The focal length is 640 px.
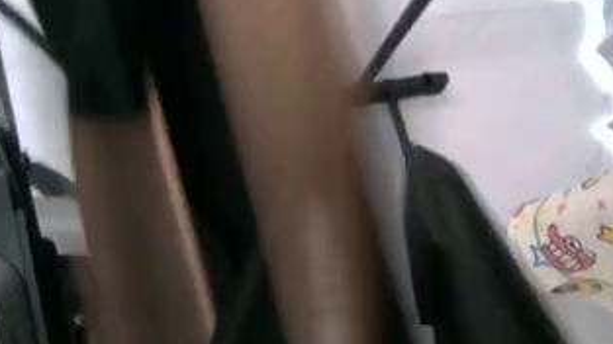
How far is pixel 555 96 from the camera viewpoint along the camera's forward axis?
1361 mm

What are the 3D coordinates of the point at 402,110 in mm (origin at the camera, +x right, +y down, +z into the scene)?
(194, -126, 1280)

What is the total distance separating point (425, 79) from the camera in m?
1.280

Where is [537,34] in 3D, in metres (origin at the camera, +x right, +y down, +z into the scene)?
(0.514, -0.308, 1.400)

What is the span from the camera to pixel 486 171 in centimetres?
127.5

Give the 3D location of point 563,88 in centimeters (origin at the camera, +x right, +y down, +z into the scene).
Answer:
(55.9, -18.2, 136.9)

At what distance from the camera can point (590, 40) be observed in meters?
1.419

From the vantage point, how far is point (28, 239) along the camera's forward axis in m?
0.331

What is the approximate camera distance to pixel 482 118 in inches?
51.67

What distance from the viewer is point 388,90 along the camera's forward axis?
1.264 meters

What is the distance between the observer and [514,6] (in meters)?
1.410

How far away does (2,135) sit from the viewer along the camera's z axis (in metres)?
0.338
